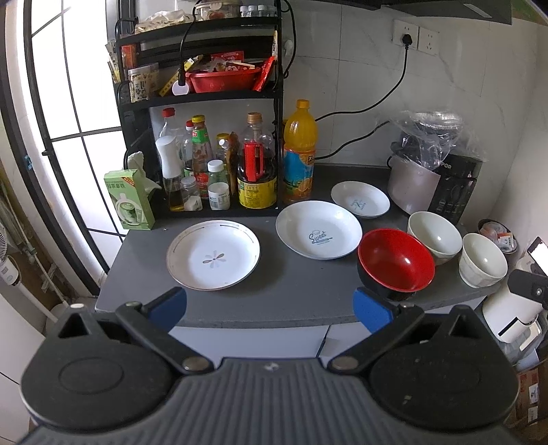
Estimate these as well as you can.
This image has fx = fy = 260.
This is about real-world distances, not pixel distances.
(1) How far is the spot at pixel (x=334, y=285) from the spot at pixel (x=202, y=175)?
Solution: 42.7 centimetres.
(2) What's the range from the camera to the spot at pixel (x=93, y=84)?
Solution: 62.5 centimetres.
(3) Taking 88 centimetres as the threshold, is the spot at pixel (x=173, y=199) beyond it from the camera? Answer yes or no.
Solution: No.
(4) Which sits further from the lens, the spot at pixel (x=298, y=100) or the spot at pixel (x=252, y=20)?
Solution: The spot at pixel (x=298, y=100).
